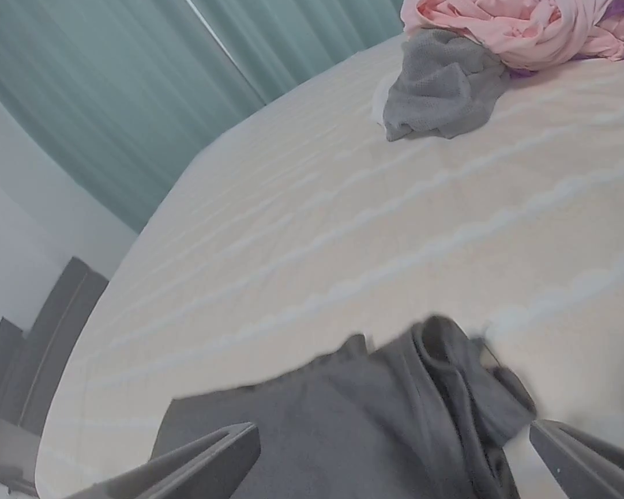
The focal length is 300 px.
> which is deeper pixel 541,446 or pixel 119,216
Pixel 119,216 is the farther one.
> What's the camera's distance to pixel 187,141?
About 181.0 cm.
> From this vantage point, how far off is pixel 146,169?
Roughly 199.4 cm.
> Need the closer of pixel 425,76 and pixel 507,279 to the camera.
The nearer one is pixel 507,279.
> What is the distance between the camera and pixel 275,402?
Approximately 19.0 cm.
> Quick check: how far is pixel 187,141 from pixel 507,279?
I get 199.9 cm.
